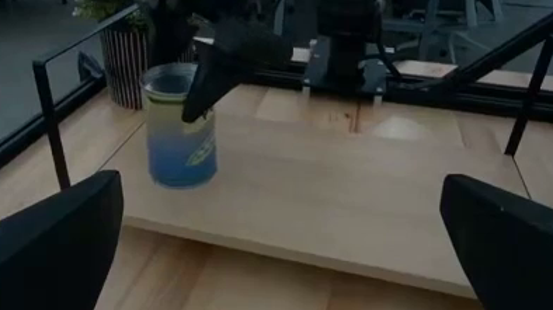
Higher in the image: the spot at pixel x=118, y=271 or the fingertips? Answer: the fingertips
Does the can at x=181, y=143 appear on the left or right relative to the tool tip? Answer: left
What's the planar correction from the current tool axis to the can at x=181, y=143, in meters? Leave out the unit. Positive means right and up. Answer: (-0.072, -0.099)
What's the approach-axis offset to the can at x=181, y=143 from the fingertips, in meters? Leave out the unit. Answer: 0.267
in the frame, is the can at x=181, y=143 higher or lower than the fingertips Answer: higher
